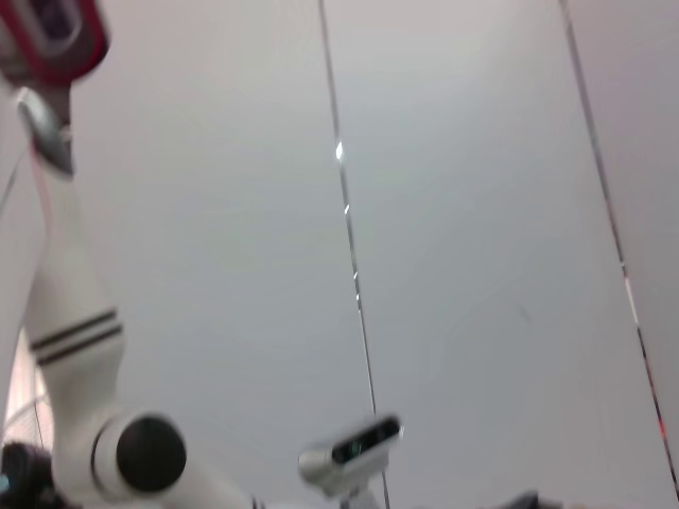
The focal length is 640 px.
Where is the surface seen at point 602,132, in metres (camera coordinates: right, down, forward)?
(0.405, -0.197, 1.029)

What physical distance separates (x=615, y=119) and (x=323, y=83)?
1.488 ft

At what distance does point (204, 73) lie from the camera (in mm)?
986

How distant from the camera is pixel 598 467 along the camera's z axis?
90.3cm

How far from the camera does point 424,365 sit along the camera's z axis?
913mm

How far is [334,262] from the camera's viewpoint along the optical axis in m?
0.936

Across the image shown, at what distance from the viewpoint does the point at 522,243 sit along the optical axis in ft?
3.185

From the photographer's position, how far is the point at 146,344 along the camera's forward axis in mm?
886

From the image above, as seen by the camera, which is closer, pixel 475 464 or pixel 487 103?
pixel 475 464

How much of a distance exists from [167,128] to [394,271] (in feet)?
1.309

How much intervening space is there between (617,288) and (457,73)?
414mm

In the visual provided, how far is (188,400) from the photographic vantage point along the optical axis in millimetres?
873

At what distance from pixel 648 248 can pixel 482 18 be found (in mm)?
449

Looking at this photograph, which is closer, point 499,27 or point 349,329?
point 349,329

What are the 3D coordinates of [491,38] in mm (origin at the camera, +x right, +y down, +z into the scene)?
(234, -352, 1046)

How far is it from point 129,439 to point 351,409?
0.428 metres

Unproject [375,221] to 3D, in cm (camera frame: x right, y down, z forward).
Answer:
(4.2, -5.2, 95.7)

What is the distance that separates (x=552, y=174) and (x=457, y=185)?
15.1 centimetres

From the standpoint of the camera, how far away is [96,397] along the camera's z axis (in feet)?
1.711

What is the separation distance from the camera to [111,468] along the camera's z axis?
0.498m
